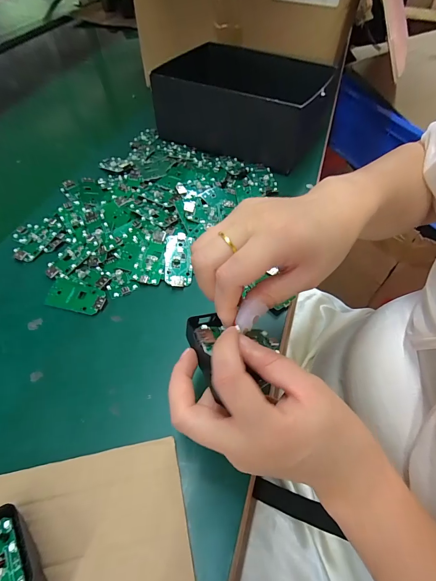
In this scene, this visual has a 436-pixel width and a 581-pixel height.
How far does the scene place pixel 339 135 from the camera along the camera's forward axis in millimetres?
715

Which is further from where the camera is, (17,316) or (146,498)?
(17,316)

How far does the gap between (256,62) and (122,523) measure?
25.51 inches

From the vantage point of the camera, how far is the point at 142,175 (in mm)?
434

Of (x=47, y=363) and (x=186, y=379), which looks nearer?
(x=186, y=379)

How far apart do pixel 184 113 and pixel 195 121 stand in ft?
0.06

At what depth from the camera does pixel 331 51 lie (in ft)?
1.76

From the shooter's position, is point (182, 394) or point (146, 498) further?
point (146, 498)

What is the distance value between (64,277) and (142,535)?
0.26 m

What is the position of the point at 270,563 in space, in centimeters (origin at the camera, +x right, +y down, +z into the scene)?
(5.4, 28.4, 28.6)

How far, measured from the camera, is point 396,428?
0.818ft

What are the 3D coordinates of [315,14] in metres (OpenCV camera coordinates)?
(0.150, -0.417, 0.503)

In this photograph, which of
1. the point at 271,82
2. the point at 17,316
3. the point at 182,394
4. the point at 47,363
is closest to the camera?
the point at 182,394

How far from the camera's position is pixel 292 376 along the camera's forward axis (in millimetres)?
177

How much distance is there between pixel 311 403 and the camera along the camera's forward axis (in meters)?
0.17

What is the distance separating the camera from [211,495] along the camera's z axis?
21.1cm

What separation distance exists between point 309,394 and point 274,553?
250 millimetres

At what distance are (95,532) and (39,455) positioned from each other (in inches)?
2.80

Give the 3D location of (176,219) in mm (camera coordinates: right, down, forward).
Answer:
(-50, -82, 379)

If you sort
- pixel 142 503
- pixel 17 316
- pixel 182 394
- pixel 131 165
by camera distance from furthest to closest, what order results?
pixel 131 165, pixel 17 316, pixel 142 503, pixel 182 394

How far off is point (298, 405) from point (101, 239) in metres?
0.29

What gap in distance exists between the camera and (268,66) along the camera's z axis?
53.3cm

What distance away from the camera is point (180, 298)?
32.2cm
